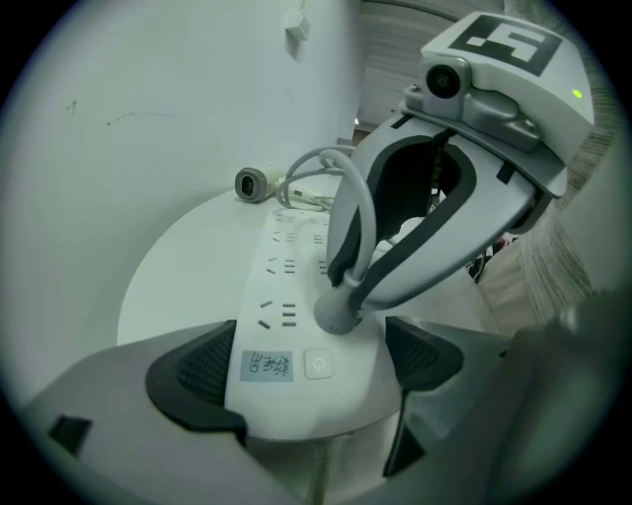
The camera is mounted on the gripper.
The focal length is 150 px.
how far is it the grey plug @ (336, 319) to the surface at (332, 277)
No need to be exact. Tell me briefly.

Roughly 26 millimeters.

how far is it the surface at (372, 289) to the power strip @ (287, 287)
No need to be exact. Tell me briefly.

Roughly 57 millimeters.

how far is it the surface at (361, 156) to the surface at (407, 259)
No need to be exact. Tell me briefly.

Roughly 83 millimeters.

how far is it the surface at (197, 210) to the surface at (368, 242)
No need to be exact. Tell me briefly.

Roughly 308 millimeters.

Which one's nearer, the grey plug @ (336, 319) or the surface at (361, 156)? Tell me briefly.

The grey plug @ (336, 319) is closest.

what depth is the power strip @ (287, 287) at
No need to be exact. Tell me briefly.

About 101 millimeters.

